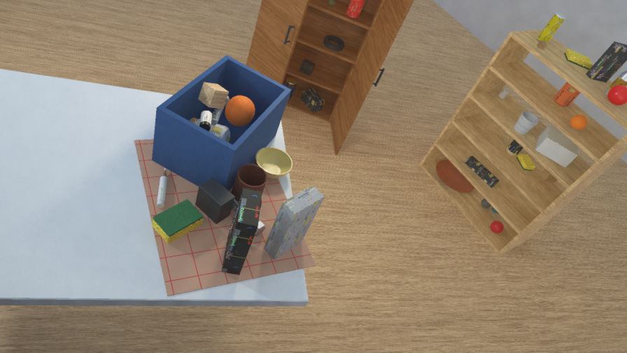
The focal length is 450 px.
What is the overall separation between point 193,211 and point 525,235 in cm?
192.8

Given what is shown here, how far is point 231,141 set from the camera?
48.89 inches

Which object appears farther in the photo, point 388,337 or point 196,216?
point 388,337

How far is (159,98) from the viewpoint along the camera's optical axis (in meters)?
1.273

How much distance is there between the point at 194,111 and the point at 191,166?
0.176 meters

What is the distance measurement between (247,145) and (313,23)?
5.216 ft

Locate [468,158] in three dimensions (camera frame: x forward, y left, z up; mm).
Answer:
(2471, -846, 97)

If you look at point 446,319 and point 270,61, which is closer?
point 446,319

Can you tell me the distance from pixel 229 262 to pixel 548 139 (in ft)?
5.634

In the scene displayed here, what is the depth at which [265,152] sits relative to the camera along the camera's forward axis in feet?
4.003

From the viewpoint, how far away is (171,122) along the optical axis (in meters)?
1.007

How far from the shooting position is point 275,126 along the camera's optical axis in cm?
124.6

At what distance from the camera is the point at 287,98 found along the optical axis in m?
1.205

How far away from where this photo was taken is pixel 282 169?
4.010 feet

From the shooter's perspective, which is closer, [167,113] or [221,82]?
[167,113]

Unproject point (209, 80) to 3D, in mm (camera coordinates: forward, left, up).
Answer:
(1159, 266, 246)

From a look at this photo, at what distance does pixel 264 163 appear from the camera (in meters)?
1.222
